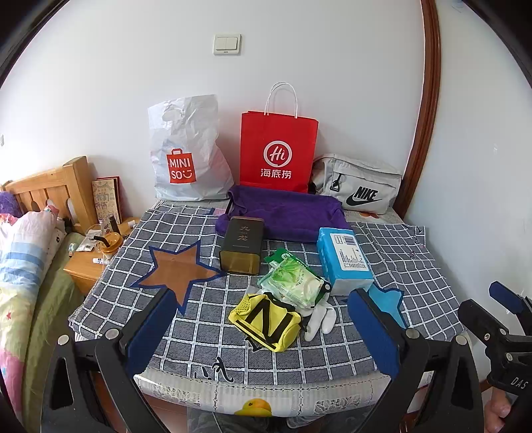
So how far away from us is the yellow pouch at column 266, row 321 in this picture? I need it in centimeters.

29.7 cm

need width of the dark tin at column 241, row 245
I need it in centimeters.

7.5 cm

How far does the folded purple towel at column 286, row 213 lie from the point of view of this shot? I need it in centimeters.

59.6 cm

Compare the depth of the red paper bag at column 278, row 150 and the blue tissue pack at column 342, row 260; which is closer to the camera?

The blue tissue pack

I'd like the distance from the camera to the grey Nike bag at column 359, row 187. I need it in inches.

24.3 in

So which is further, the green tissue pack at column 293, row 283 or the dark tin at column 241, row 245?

The dark tin

